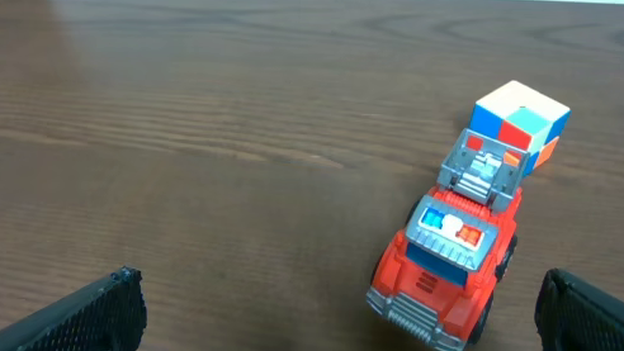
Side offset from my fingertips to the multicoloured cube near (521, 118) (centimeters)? right: 13.4 cm
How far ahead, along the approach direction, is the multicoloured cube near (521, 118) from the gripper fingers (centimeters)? ~20.0 cm
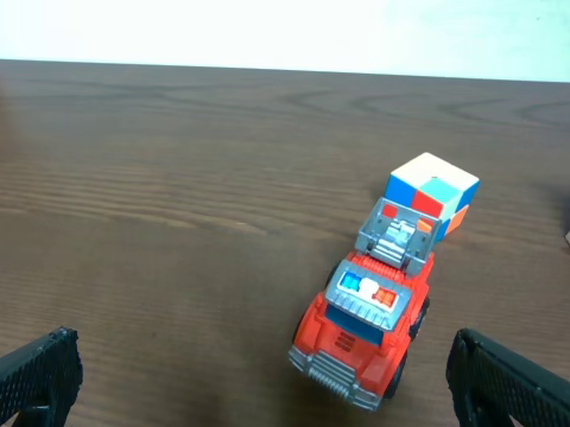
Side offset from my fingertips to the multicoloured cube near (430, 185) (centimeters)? right: 13.2 cm
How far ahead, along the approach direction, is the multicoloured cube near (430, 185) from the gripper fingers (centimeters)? ~20.3 cm
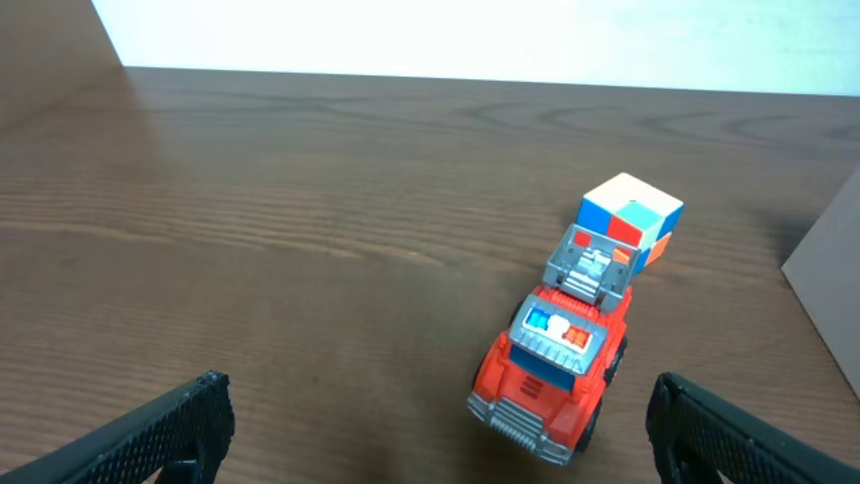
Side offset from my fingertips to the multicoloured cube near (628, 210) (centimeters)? right: 13.2 cm
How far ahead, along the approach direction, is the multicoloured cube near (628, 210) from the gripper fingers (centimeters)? ~20.3 cm
